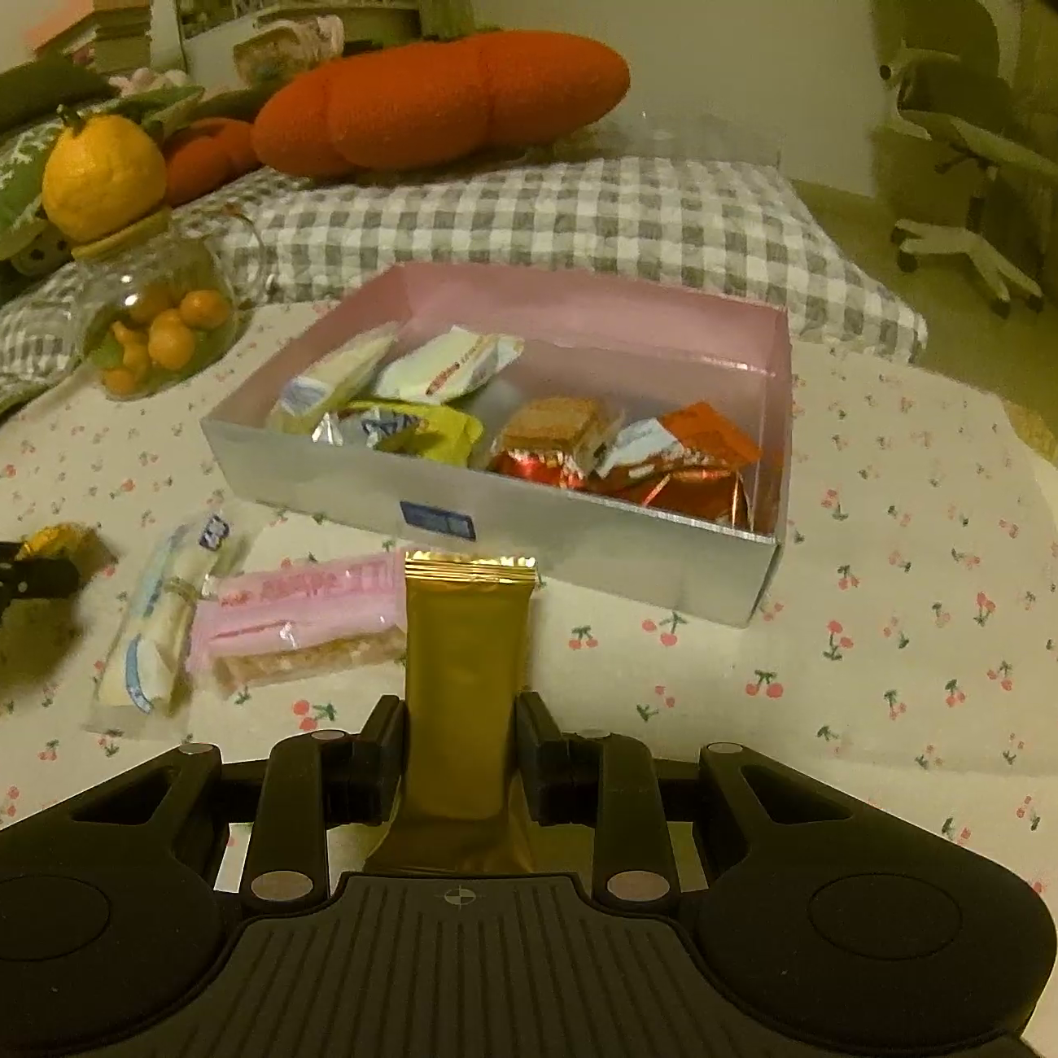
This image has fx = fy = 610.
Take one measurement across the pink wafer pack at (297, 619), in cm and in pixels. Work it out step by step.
Actual span: about 4.0 cm
Endpoints: (289, 566), (306, 675)
Apparent span = sqrt((306 - 289)^2 + (675 - 566)^2) = 110 px
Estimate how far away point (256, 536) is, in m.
0.275
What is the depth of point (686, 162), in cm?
45.5
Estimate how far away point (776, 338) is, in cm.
29.9
